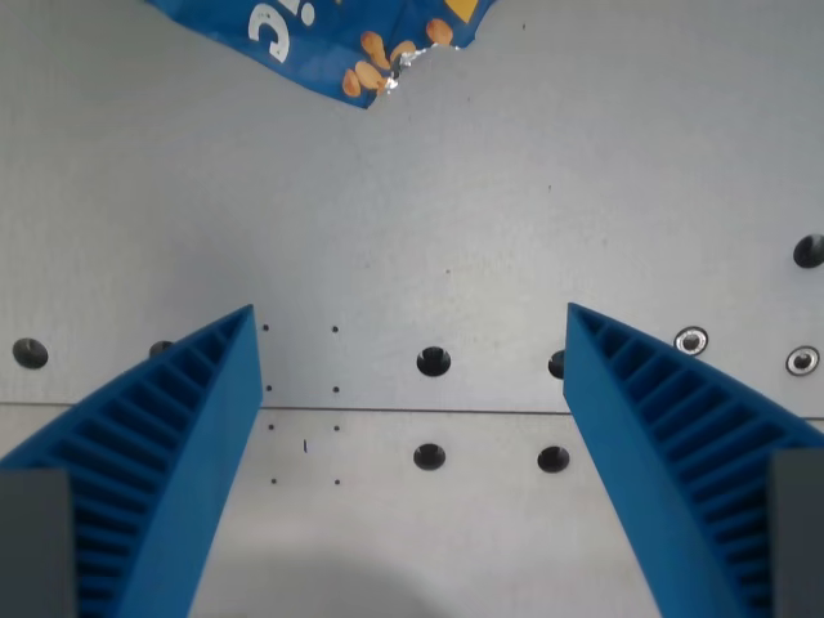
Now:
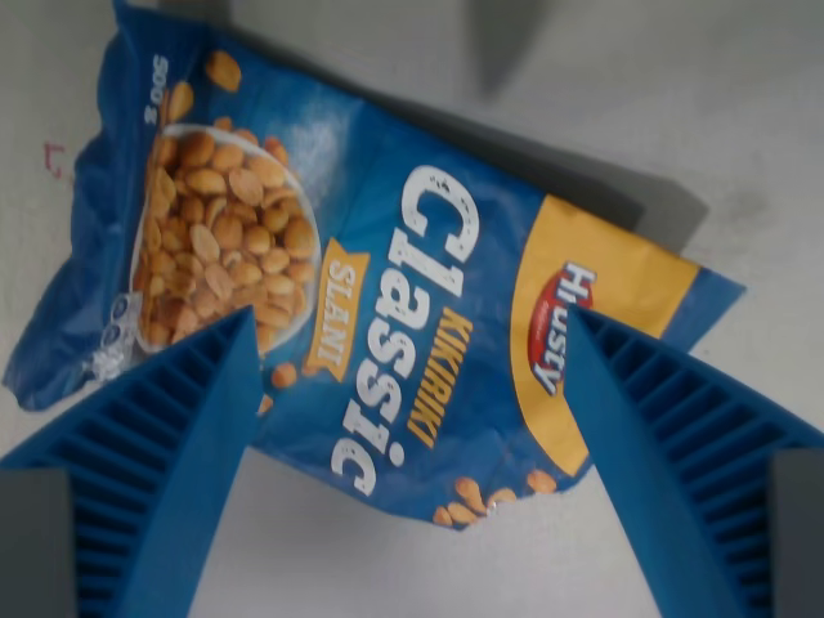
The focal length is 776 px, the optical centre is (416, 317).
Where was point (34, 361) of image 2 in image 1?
out of view
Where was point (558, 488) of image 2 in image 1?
[454, 41]
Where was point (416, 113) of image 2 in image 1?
out of view
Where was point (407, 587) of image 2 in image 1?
[328, 198]
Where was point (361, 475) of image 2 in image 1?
[275, 40]
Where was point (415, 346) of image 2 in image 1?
out of view
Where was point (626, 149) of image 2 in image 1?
out of view
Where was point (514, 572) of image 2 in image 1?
[426, 183]
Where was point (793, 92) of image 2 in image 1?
out of view
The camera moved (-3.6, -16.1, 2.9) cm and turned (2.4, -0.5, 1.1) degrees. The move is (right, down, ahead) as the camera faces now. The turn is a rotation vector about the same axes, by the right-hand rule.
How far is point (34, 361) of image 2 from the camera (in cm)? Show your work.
Match in image 1: out of view, so can't triangulate
Depth by eye ≈ 26.0 cm
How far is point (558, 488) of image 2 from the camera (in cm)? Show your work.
Match in image 1: (454, 41)
Lens distortion: small
Without the rotation = (454, 41) rotated by (-2.4, 0.5, -1.1) degrees = (455, 76)
Shift in y = 76 − 488 = -412 px
Pixels from centre = 76 − 317 = -241 px
Depth = (focal length × move down − pixels from centre × move ahead) ÷ shift = (776 × (-16.1) − (-241) × 2.9) ÷ (-412) = (-12493.6 − (-698.9)) ÷ (-412) = -11794.7 ÷ (-412) = 28.6 cm
